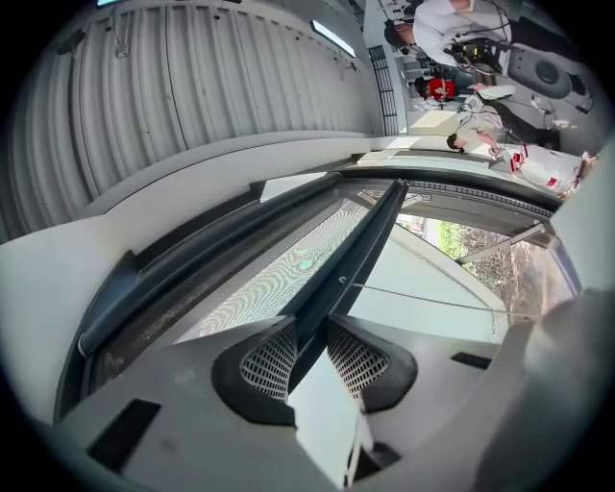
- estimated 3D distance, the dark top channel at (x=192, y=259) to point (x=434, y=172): 626 mm.
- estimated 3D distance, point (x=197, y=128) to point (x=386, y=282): 1536 mm.
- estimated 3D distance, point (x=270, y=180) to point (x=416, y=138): 2700 mm.
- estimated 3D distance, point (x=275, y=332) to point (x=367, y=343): 53 mm.
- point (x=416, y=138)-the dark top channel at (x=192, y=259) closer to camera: The dark top channel at (x=192, y=259).
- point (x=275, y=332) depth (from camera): 78 mm.
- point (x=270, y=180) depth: 808 mm.
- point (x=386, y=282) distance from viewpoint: 349 mm.
